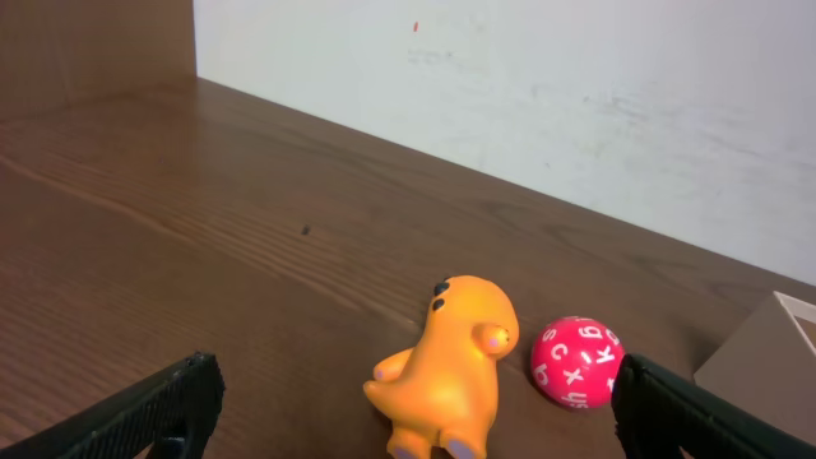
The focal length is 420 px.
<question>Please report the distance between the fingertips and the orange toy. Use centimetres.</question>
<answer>13.7 centimetres.</answer>
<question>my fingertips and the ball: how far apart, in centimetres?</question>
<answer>22.5 centimetres.</answer>
